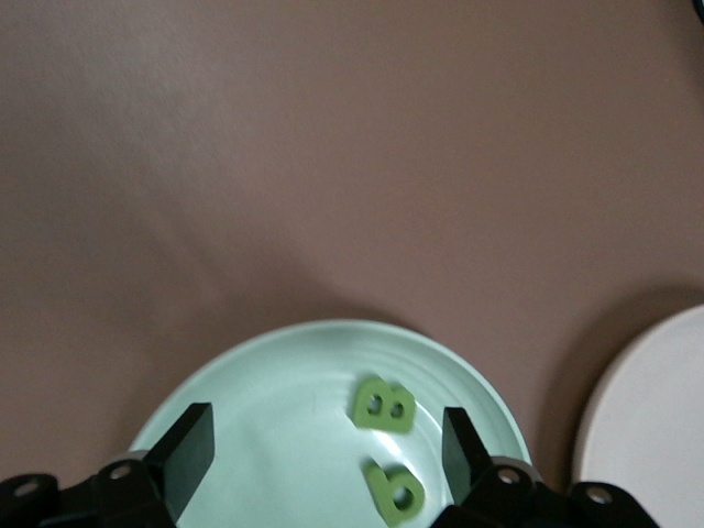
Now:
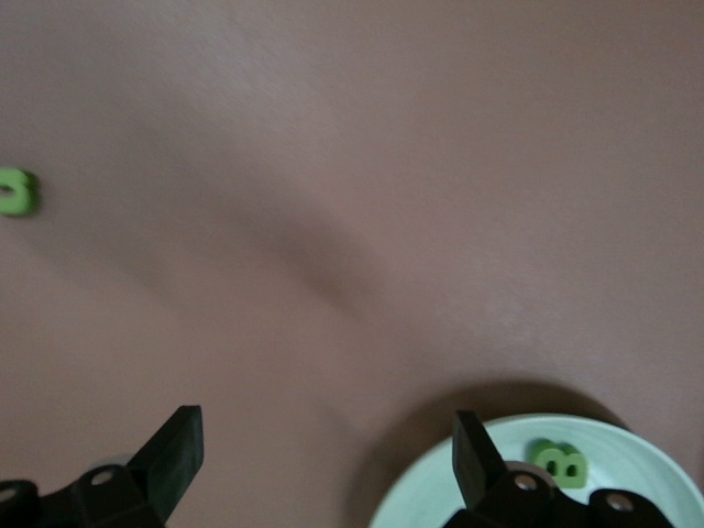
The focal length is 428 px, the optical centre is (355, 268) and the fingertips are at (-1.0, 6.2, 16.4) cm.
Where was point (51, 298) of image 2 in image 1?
out of view
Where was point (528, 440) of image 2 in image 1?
[358, 372]
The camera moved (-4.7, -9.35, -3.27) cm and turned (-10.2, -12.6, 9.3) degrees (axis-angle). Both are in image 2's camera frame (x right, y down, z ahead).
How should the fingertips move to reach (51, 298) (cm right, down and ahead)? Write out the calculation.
Same point in image 1: out of view, so can't triangulate
Estimated depth ≈ 24.0 cm
Right of the camera ≈ -17.3 cm
Down from the camera ≈ 1.7 cm
Offset = (right, down, depth) - fingertips = (-17.3, 1.7, 24.0) - (-1.0, 6.2, 16.4) = (-16.3, -4.5, 7.6) cm
Would the fingertips close on that exact spot? no
